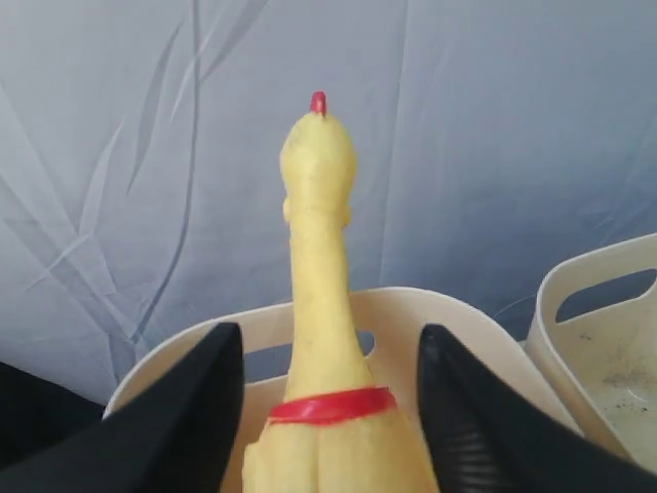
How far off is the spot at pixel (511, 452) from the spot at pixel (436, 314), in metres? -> Approx. 0.182 m.
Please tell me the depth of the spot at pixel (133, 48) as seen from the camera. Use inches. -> Approx. 12.3 in.
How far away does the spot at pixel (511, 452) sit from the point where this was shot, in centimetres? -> Approx. 6.9 cm.
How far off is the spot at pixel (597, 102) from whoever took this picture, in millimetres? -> Approx. 437 mm.
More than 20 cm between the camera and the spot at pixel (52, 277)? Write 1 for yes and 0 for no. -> 1
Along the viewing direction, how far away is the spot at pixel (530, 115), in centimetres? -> Approx. 42.8 cm.
